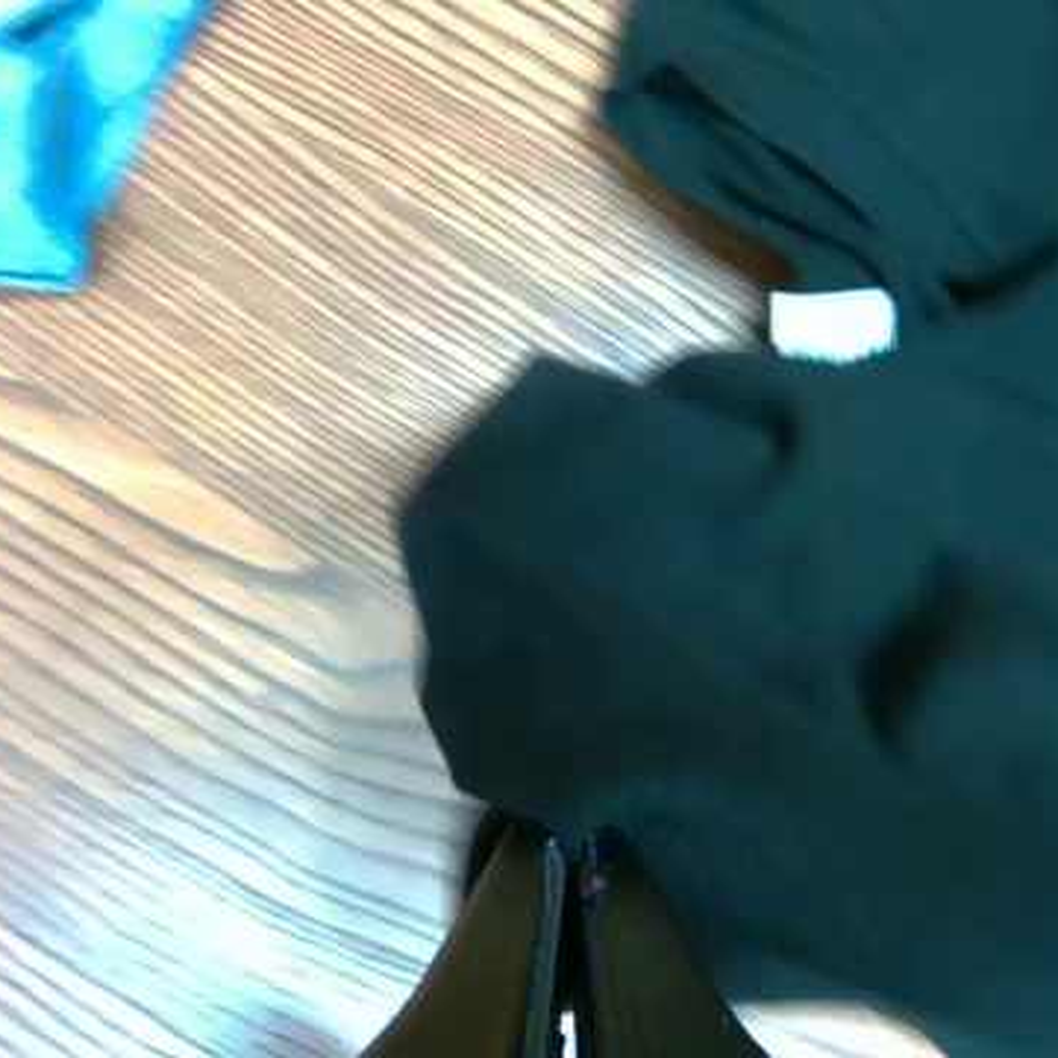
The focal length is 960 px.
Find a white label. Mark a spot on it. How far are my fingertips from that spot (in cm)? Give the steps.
Where the fingertips would meet: at (567, 869), depth ~ 9.5 cm
White label: at (830, 327), depth ~ 23.7 cm
Forward = object depth - fingertip depth = 23.7 - 9.5 = 14.2 cm
Right of the fingertips ~ 6.4 cm
Down from the fingertips ~ -8.4 cm
Distance = sqrt(forward**2 + right**2 + down**2) = sqrt(14.2**2 + 6.4**2 + (-8.4)**2) = 17.7 cm
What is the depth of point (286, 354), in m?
0.244
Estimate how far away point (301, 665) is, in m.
0.242
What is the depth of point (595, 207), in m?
0.248
